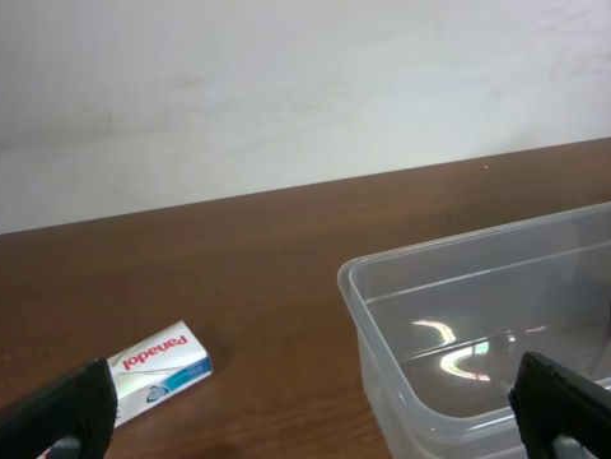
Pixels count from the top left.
fingertip plane to the box located at x=166, y=364 - 15.5 cm
tool tip to the container located at x=471, y=298 - 23.5 cm
the box located at x=166, y=364 left-right relation to gripper - Left
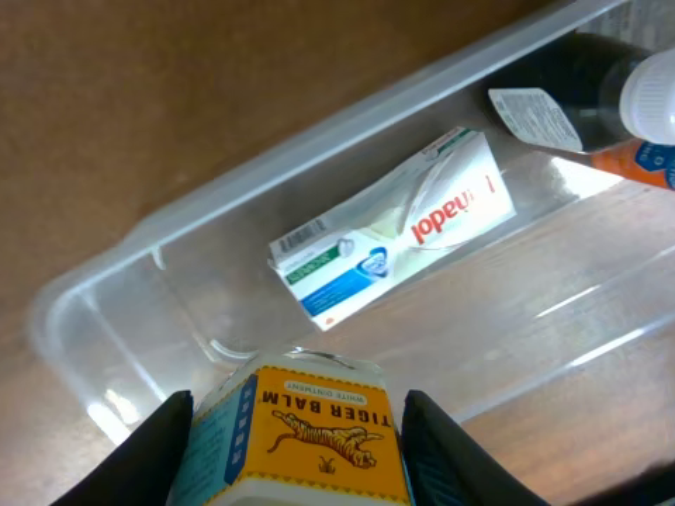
fingertip plane to the container located at x=582, y=276 - 18.6 cm
the container located at x=582, y=276 left-right relation to gripper - Right
